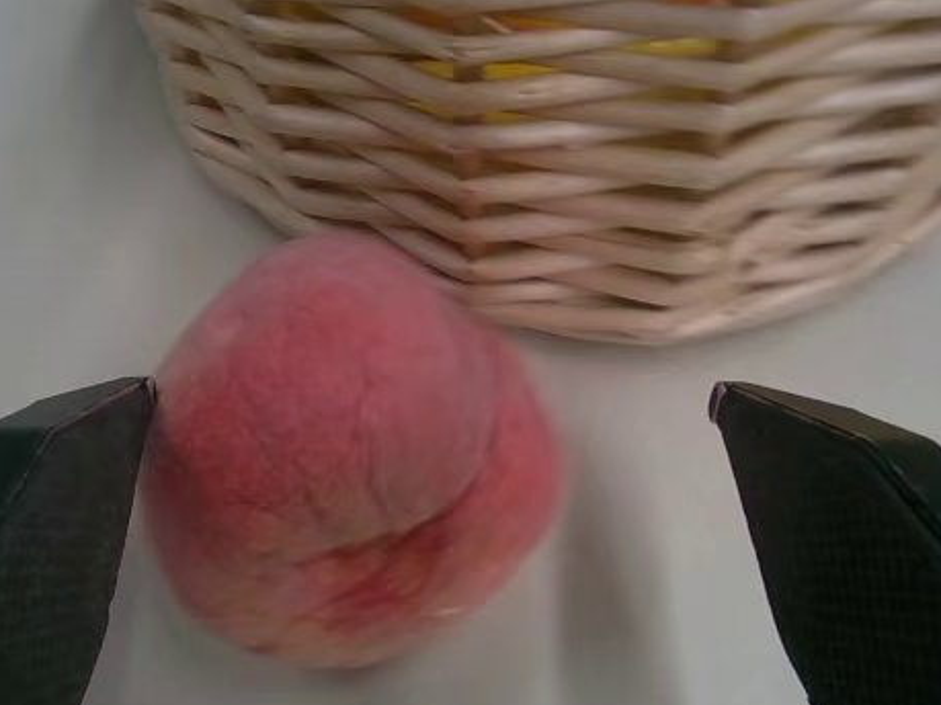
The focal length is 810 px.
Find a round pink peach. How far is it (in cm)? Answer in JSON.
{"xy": [347, 445], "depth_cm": 9.1}
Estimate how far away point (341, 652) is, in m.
0.108
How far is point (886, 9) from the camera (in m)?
0.105
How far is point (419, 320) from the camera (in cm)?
9.6
